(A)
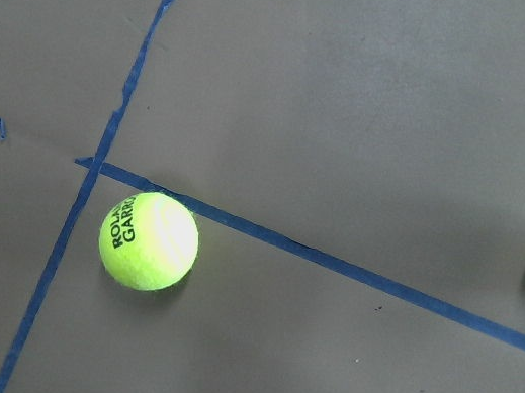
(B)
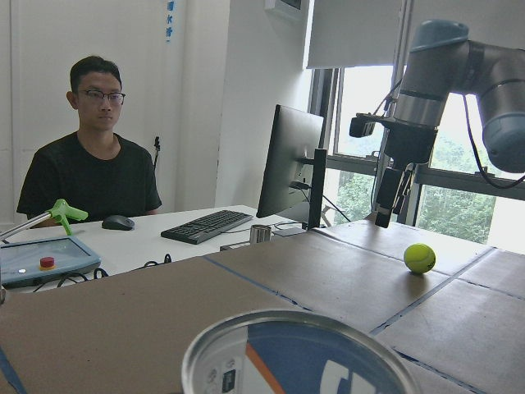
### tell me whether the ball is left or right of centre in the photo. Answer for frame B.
right

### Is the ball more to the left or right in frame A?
left

